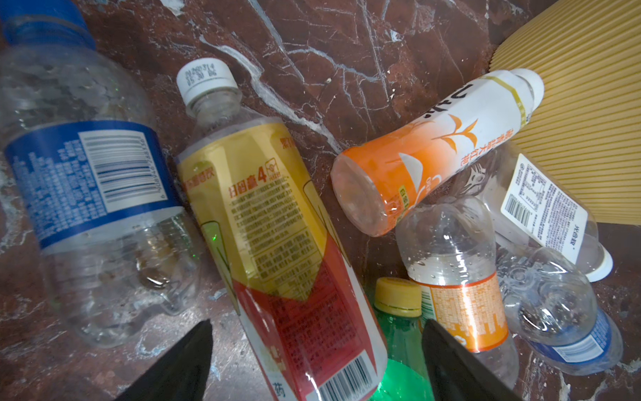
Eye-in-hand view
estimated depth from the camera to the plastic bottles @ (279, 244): 4.3 inches.
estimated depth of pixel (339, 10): 7.8 inches.
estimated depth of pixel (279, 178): 4.5 inches.
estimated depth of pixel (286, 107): 7.1 inches.
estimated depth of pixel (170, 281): 4.2 inches.
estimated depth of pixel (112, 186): 3.8 inches.
